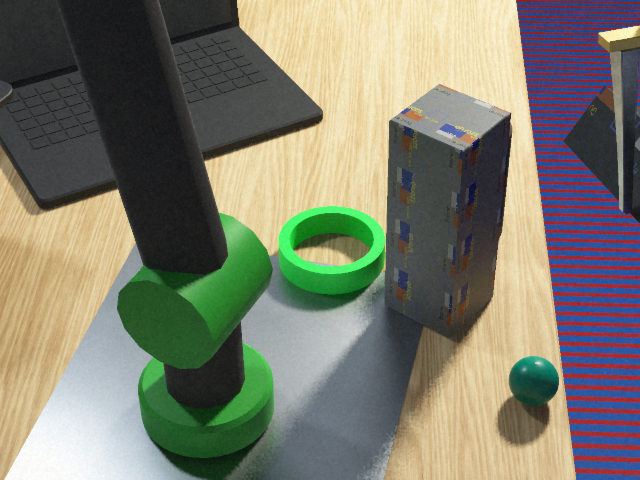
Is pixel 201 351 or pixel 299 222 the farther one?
pixel 299 222

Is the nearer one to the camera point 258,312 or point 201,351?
point 201,351

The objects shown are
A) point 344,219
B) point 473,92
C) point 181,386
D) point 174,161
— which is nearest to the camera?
point 174,161

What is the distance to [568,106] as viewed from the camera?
304.1 centimetres

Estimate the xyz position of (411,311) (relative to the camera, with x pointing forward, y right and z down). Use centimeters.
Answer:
(108.6, 7.9, 6.1)

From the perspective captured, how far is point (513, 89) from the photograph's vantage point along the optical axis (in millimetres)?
1373

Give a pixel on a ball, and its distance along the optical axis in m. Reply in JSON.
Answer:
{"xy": [533, 381], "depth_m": 0.987}

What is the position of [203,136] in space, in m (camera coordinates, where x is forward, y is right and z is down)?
(1.290, -0.119, -0.106)

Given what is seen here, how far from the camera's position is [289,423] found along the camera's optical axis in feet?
3.284

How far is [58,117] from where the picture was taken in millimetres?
1318

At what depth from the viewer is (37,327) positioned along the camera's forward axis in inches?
42.96

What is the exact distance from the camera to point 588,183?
9.197ft

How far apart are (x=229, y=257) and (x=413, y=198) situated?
18.0 centimetres

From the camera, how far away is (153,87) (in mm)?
810

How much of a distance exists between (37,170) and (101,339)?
0.247 metres

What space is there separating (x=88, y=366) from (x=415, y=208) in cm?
30.2

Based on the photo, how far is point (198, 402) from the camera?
3.160 ft

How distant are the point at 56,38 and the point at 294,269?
43.1cm
